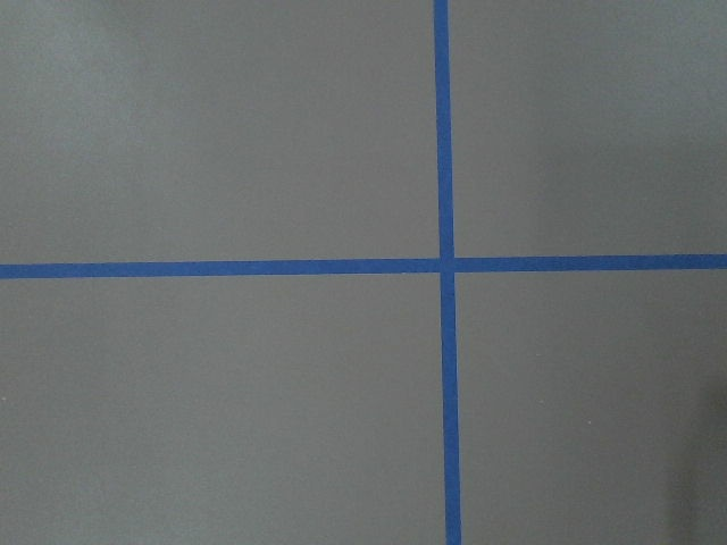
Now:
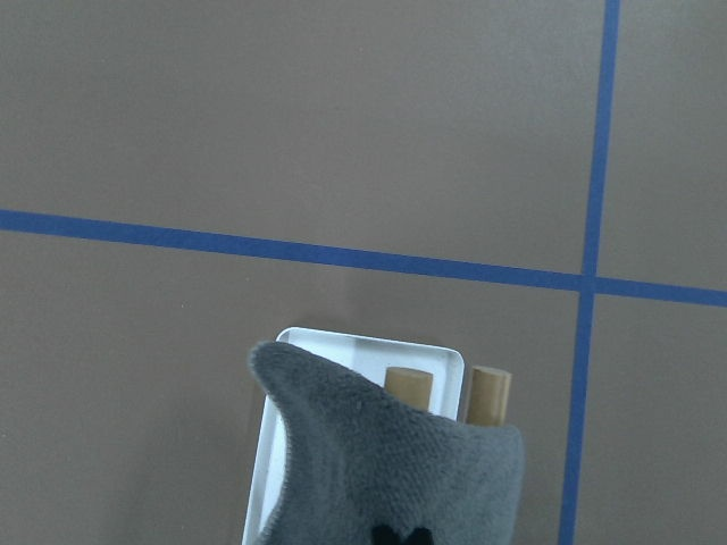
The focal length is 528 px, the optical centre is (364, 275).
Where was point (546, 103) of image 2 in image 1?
out of view
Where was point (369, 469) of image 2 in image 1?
out of view
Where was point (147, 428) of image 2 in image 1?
[684, 411]
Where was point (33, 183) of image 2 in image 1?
[577, 235]
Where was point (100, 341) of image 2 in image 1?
[641, 346]
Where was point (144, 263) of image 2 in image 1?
[664, 284]
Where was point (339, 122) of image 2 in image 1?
out of view
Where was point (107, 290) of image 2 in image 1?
[640, 307]
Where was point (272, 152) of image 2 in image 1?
out of view
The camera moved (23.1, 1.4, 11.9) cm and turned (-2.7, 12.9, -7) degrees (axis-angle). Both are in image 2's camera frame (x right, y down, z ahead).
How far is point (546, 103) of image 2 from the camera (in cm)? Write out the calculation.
Same point in image 1: out of view, so can't triangulate
Depth ≈ 31.9 cm
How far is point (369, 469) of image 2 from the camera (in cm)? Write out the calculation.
Same point in image 1: out of view, so can't triangulate
Depth ≈ 15.9 cm
